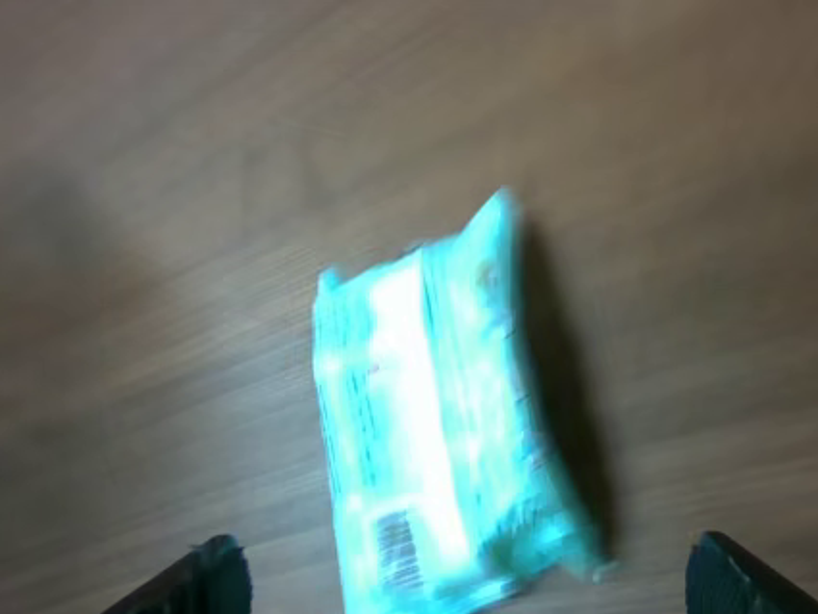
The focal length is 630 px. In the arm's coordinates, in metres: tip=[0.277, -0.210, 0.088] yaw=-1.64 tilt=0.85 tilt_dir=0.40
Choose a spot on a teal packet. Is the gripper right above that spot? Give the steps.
Teal packet: at (459, 512)
Going straight down, the gripper lands at: (623, 548)
Gap right in the picture ≈ -0.038 m
Gap up in the picture ≈ 0.009 m
Picture right, in the arm's axes = (cos(yaw), sin(yaw)) = (cos(-1.64), sin(-1.64)) = (-0.069, -0.998)
Picture up, in the arm's axes = (-sin(yaw), cos(yaw)) = (0.998, -0.069)
Move = gap right × picture right + gap up × picture up = -0.038 × (-0.069, -0.998) + 0.009 × (0.998, -0.069) = (0.012, 0.037) m
Target = tip + move = (0.277, -0.210) + (0.012, 0.037) = (0.289, -0.173) m
Length of the move = √(0.012² + 0.037²) = 0.039 m
Lined up (within 0.02 m)? 0.039 ≥ 0.02, so no
